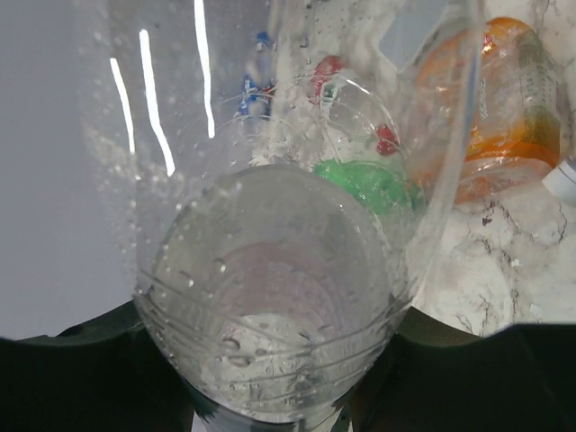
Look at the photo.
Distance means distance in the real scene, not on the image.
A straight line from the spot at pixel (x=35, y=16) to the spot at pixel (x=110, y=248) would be 15.1 inches long.
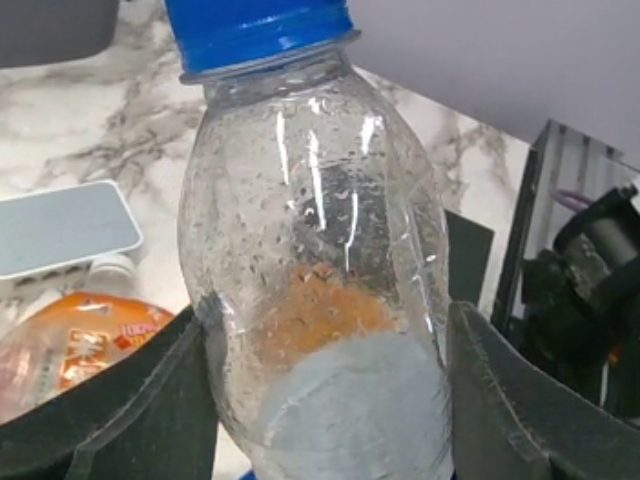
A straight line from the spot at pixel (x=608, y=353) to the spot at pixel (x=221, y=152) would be 19.0 inches long.
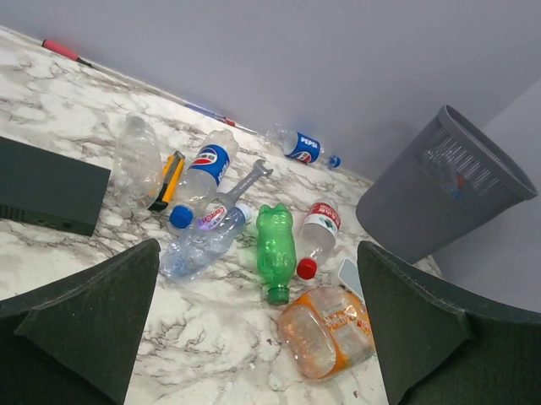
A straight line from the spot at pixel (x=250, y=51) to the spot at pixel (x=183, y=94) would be 6.9 inches long.
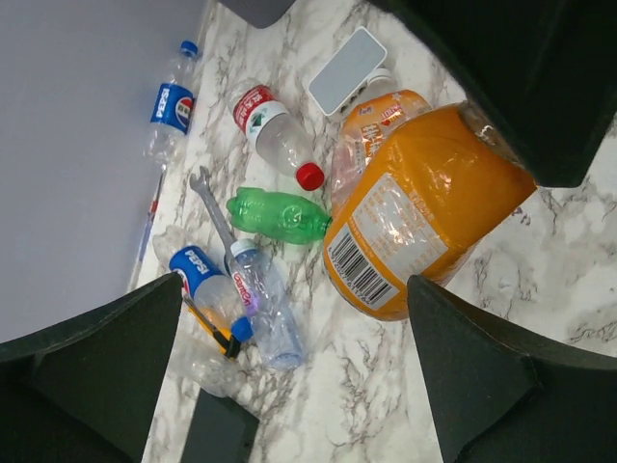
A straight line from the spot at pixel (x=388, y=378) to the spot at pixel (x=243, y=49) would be 22.2 inches long.
